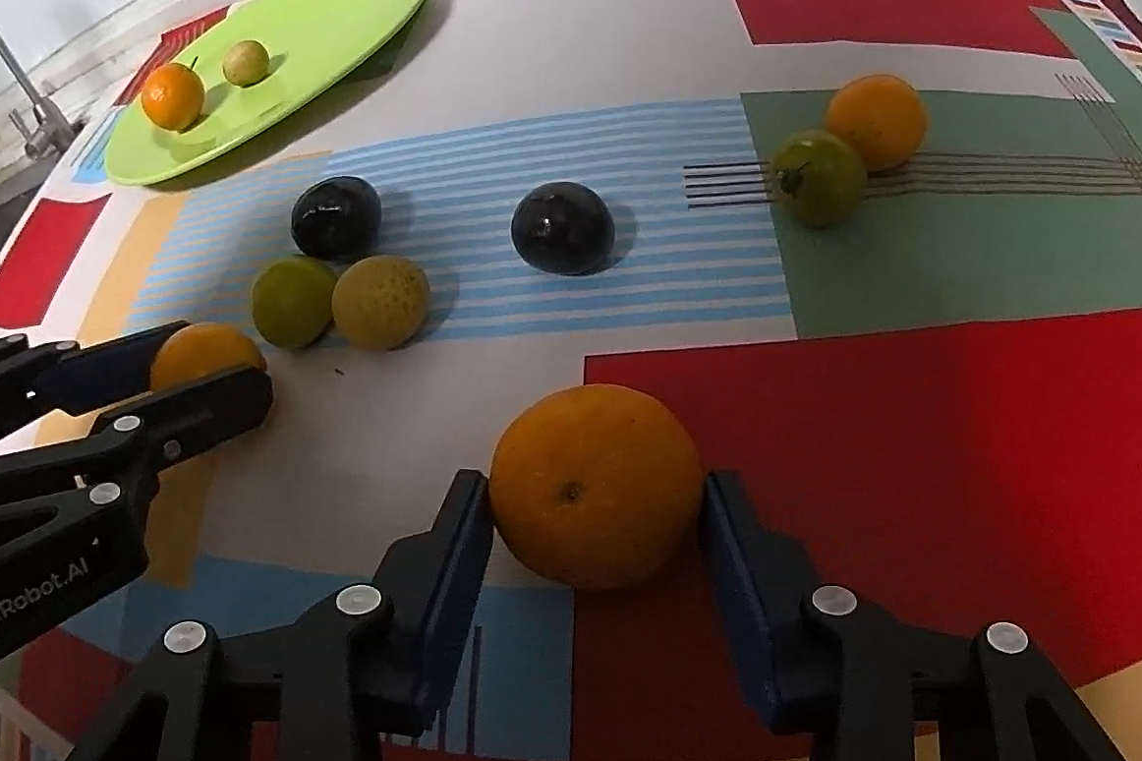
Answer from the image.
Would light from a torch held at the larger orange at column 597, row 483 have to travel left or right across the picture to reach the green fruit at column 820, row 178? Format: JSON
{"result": "right"}
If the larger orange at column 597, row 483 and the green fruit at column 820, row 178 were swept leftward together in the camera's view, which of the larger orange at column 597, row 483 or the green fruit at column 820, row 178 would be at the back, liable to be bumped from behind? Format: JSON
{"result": "the green fruit"}
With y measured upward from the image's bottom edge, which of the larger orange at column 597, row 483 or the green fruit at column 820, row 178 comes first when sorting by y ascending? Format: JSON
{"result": "the larger orange"}
